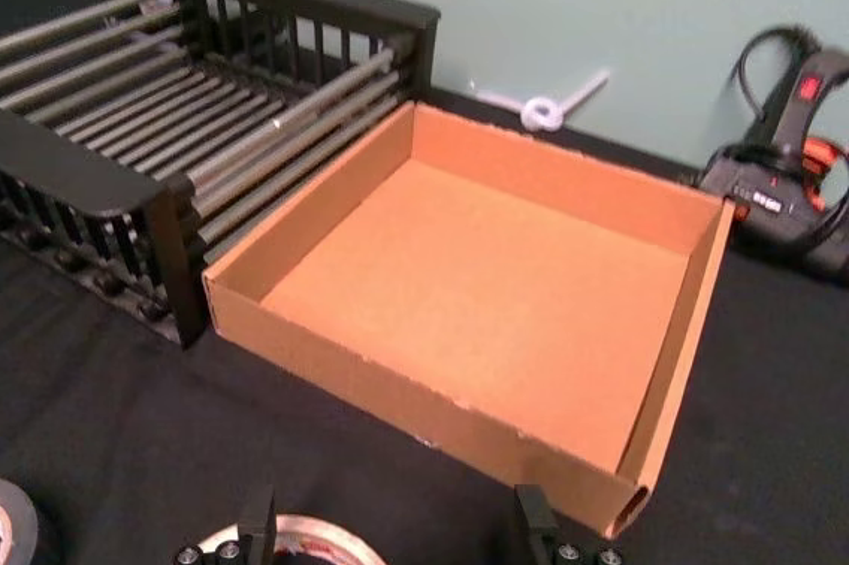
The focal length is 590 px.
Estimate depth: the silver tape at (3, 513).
19.9cm
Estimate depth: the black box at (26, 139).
24.9cm
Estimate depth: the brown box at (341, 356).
24.2cm
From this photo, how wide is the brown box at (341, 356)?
19.9cm
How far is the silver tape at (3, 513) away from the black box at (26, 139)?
15.3cm
